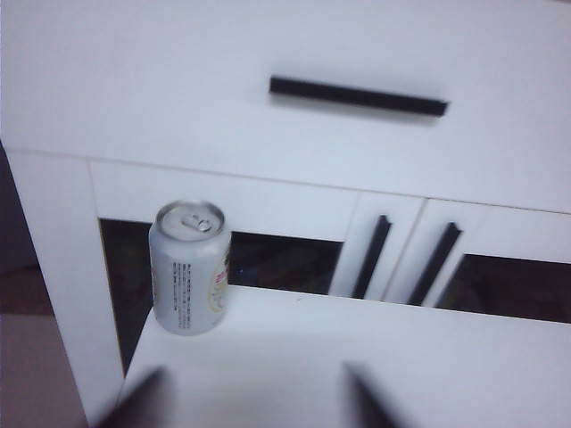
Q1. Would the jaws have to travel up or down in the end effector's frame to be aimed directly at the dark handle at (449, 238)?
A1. down

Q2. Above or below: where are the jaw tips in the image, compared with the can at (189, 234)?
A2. below

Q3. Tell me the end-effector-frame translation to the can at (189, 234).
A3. 2.8 inches left, 3.3 inches down, 7.8 inches forward

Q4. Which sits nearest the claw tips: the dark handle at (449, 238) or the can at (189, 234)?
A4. the can

